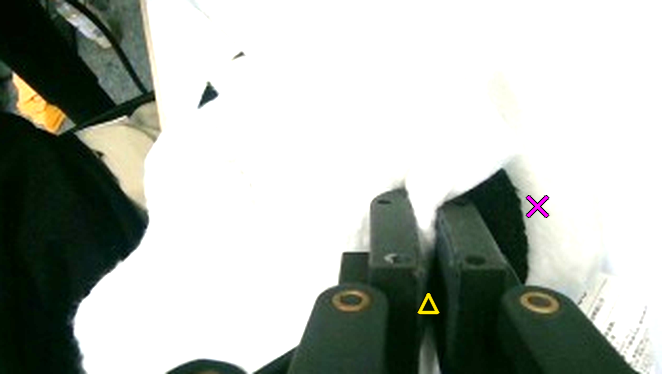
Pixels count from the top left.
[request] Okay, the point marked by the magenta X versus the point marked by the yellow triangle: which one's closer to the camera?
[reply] the point marked by the yellow triangle
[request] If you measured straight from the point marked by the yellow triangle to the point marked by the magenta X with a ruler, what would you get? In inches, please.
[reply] 2.3 in
